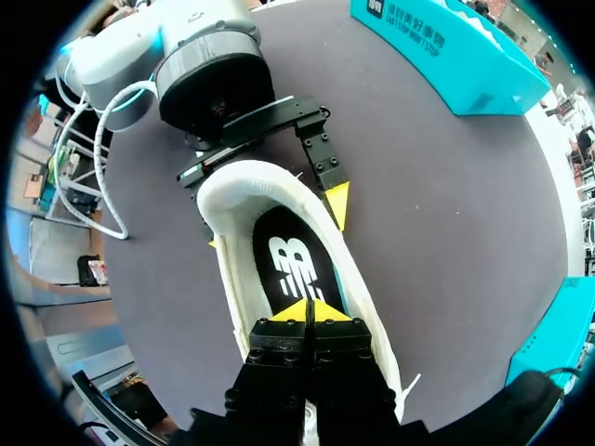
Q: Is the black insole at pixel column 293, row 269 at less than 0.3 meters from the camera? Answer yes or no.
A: Yes
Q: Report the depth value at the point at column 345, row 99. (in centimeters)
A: About 20.1 centimeters
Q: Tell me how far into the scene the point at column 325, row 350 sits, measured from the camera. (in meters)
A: About 0.071 meters
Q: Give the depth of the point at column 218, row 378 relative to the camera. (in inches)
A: About 6.8 inches
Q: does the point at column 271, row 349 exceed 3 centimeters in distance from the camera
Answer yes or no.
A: Yes
